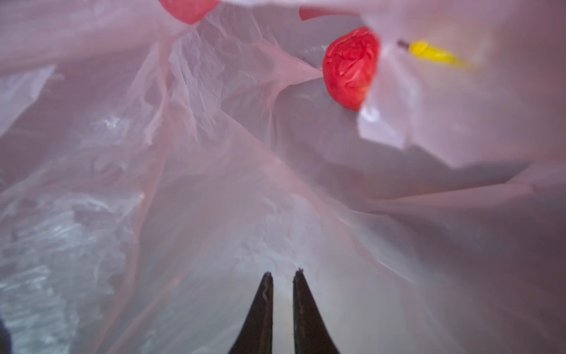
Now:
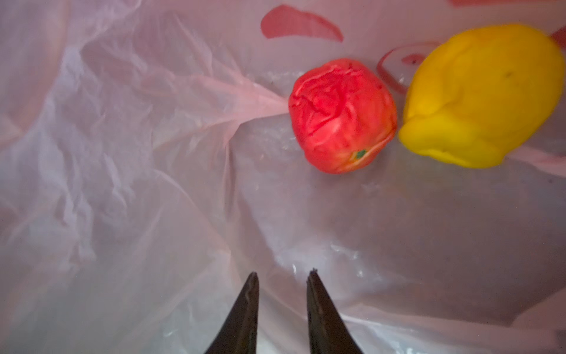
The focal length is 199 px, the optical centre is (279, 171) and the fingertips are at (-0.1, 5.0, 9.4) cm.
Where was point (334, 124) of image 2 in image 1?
[359, 64]
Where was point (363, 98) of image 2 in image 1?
[377, 45]
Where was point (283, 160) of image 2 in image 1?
[314, 113]
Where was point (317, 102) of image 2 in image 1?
[346, 54]
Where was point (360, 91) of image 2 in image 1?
[375, 42]
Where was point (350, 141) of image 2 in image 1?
[370, 75]
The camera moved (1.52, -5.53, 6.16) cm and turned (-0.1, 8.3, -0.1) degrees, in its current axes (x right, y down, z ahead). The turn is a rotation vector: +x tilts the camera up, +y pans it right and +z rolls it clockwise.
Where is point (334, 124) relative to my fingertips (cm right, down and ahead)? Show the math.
Same point in image 1: (359, 64)
Lens distortion: small, but non-square pixels can throw off triangulation
Depth ≈ 12.7 cm
Right of the camera ≈ 3.5 cm
Down from the camera ≈ -2.8 cm
Offset = (right, down, depth) - fingertips = (3.5, -2.8, 12.7) - (-0.1, 5.0, 9.4) = (3.6, -7.8, 3.3) cm
If I closed now, would that point be between the fingertips? no
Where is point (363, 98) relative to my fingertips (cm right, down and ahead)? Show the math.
Same point in image 1: (377, 45)
Lens distortion: small, but non-square pixels can throw off triangulation
Depth ≈ 12.6 cm
Right of the camera ≈ 5.3 cm
Down from the camera ≈ -4.3 cm
Offset = (right, down, depth) - fingertips = (5.3, -4.3, 12.6) - (-0.1, 5.0, 9.4) = (5.4, -9.3, 3.2) cm
If I closed now, would that point be between the fingertips? no
